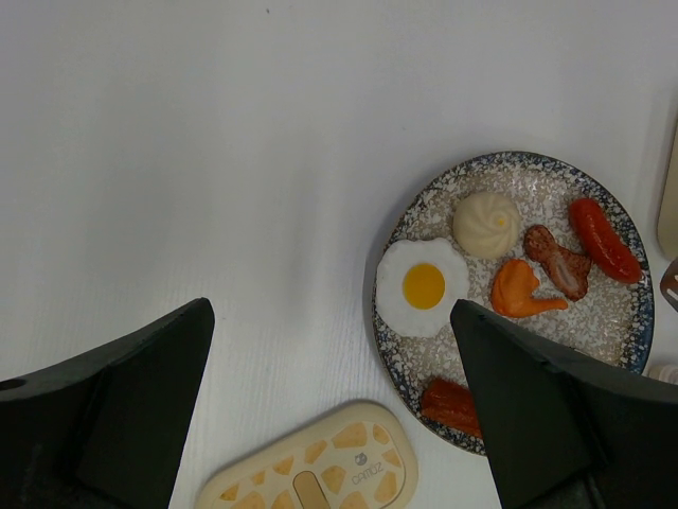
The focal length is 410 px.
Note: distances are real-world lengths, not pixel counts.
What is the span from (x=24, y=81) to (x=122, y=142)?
3.56 inches

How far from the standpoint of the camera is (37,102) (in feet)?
1.100

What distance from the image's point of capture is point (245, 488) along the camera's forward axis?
33.6 cm

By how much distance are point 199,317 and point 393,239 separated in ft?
0.779

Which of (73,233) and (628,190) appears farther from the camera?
(628,190)

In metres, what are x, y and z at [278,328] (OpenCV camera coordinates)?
(-0.053, 0.060, 0.353)

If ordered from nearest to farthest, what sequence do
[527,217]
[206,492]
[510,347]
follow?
[510,347] < [206,492] < [527,217]

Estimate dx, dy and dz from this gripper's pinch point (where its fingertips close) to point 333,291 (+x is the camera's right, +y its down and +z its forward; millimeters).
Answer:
(-5, 9, 212)

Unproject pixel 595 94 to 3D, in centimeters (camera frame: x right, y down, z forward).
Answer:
(25.7, -16.5, 41.2)

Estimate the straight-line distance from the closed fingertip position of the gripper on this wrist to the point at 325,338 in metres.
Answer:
0.215

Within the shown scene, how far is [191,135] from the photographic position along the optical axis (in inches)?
13.82

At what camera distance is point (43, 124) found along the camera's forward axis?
33.5 centimetres

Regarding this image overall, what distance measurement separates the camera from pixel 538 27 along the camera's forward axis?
406mm

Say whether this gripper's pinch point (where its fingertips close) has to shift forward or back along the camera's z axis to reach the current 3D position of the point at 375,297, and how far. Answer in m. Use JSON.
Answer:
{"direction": "forward", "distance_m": 0.199}

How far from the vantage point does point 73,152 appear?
337 mm

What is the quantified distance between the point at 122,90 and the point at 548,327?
17.04 inches

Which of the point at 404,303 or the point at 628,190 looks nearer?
the point at 404,303

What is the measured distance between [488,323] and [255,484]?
0.297m

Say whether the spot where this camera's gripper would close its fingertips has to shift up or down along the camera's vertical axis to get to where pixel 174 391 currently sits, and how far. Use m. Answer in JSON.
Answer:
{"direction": "down", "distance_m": 0.018}

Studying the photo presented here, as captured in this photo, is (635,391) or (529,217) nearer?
(635,391)

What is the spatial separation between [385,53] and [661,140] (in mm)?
300

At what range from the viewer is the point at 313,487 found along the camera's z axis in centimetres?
34.3

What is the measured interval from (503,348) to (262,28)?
0.362 metres

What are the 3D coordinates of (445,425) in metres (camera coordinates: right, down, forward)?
(0.089, 0.142, 0.349)

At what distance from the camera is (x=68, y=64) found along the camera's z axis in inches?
13.39

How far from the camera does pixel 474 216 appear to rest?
1.145 feet

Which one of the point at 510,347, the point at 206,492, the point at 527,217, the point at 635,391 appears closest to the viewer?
the point at 635,391
